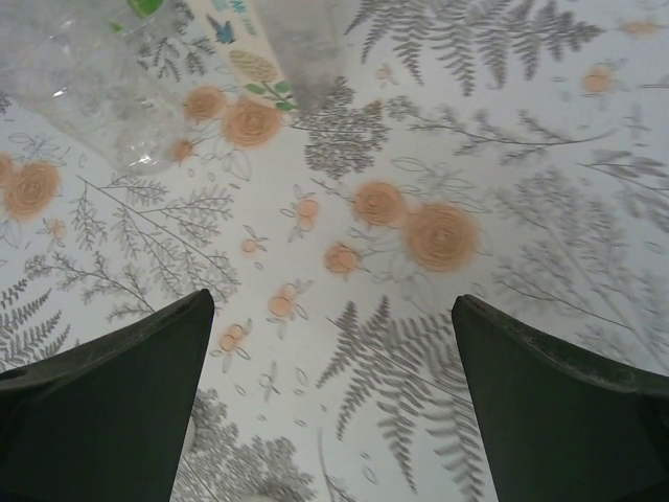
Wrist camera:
How far are the tips of the gripper jaws from the bottle near x=73, y=72? I need it in mm. Tell me briefly.
Answer: I estimate 203 mm.
